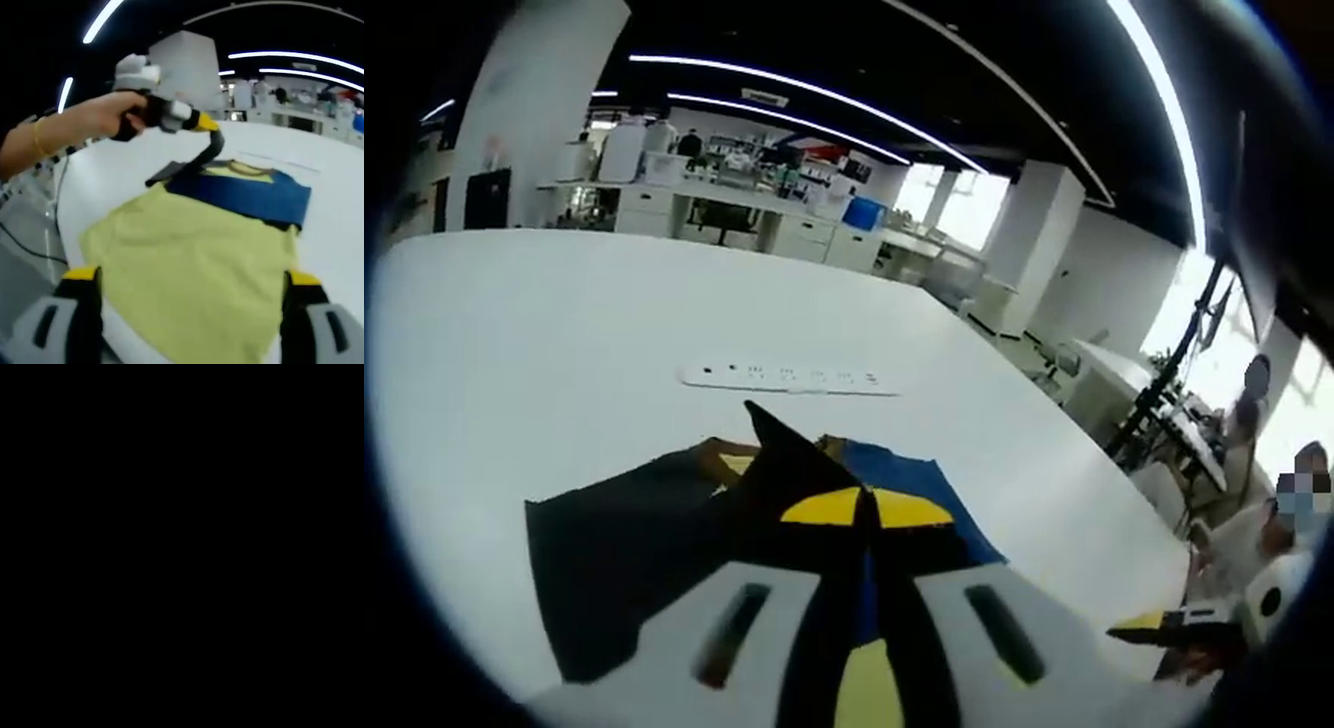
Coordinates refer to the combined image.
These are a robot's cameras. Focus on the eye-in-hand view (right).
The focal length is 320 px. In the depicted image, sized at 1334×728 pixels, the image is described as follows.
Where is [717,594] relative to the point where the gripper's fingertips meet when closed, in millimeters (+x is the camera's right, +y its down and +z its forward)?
(-30, 2, -73)

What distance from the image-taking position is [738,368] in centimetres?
37.8

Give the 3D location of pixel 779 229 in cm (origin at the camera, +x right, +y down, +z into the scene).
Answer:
(-57.8, -89.7, 205.1)

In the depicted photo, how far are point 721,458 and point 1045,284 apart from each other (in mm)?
4761

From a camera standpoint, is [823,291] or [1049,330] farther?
[1049,330]

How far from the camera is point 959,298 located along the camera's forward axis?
2472mm

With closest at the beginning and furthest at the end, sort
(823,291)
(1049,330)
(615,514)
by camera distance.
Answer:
(615,514)
(823,291)
(1049,330)

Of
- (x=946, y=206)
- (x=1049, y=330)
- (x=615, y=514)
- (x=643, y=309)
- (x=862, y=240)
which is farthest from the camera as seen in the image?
(x=946, y=206)

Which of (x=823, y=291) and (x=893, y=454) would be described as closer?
(x=893, y=454)

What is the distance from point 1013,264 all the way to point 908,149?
13.500ft

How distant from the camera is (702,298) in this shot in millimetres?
504

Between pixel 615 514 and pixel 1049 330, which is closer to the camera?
pixel 615 514

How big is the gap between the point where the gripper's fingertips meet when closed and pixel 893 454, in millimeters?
228

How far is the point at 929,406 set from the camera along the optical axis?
467 millimetres

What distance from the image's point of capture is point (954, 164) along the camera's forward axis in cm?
556.3

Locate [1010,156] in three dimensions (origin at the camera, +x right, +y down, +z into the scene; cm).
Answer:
(238.5, -327.8, 405.4)

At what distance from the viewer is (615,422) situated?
0.233 metres

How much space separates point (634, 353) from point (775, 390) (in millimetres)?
188

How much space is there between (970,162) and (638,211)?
5.435 metres

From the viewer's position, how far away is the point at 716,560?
0.172 m

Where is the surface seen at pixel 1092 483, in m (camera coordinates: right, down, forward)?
(0.394, 0.213, 0.418)

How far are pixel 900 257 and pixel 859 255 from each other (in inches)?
44.21

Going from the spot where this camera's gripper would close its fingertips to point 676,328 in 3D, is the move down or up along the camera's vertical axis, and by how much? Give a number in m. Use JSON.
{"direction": "up", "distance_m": 0.094}

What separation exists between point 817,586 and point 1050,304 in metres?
5.475

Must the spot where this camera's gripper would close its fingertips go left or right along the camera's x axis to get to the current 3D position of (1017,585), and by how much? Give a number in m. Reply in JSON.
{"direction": "right", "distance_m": 0.038}

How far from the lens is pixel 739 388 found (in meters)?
0.351

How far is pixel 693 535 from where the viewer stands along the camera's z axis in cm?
18.1
